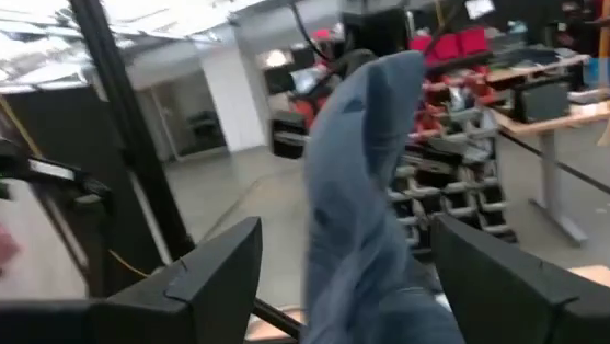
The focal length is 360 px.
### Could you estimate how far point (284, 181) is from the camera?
~4.97 meters

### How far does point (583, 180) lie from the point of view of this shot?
~2.81 meters

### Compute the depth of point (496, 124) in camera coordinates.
~2.02 meters

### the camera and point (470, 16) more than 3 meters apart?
Yes

